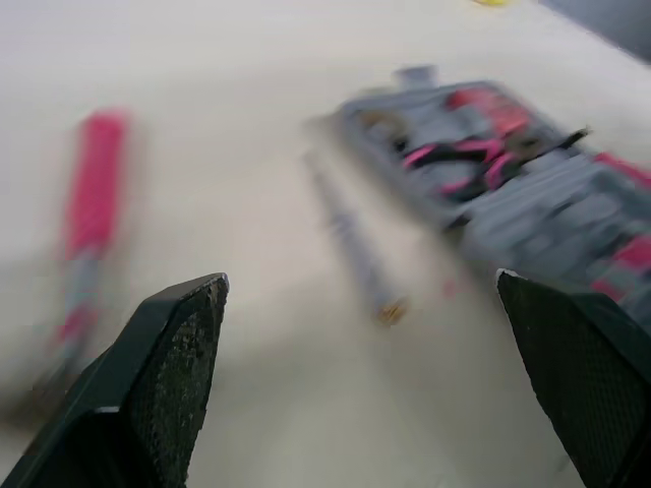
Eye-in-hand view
Check which of the spot at [338, 310] and the spot at [505, 132] is farther from the camera. Answer in a sentence.
=> Checking the spot at [338, 310] against the spot at [505, 132], the farther from the camera turns out to be the spot at [505, 132].
The spot at [205, 365] is how far from the camera in centimetres? Answer in a sentence.
=> The distance between the lens and the spot at [205, 365] is 8.5 cm.
How far is the spot at [94, 300] from me, looking through this camera in centimetres? Answer in a sentence.
=> The distance between the lens and the spot at [94, 300] is 16.5 cm.
Give me the range from the camera to the spot at [21, 423]. (Unit: centimetres) Answer in a sentence.
=> The spot at [21, 423] is at a depth of 12.9 cm.
